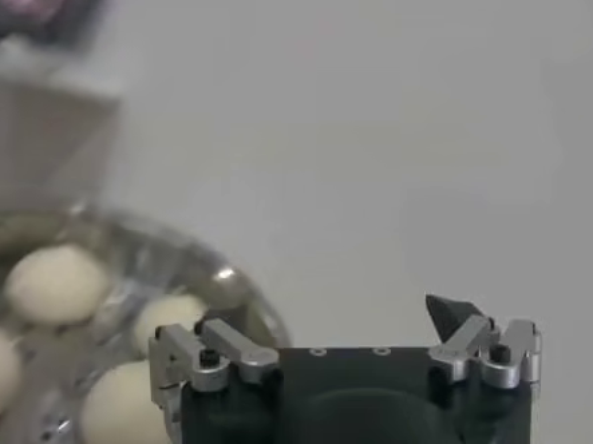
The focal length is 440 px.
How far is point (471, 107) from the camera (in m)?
0.527
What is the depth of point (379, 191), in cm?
58.3
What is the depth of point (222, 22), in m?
0.789
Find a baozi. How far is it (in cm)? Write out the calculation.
Location: (55, 284)
Opposite edges: (20, 261), (95, 311)
Span in the image = sqrt((95 - 20)^2 + (311 - 261)^2) = 90 px
Real span ≈ 7.4 cm
Depth = focal length * real span / span in the image = 440 * 7.4 / 90 = 36.2 cm
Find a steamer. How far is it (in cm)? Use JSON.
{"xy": [198, 266], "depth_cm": 44.4}
